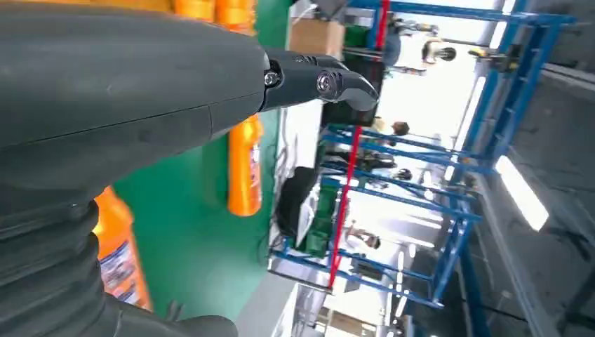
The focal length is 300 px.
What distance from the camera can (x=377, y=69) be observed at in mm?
1844
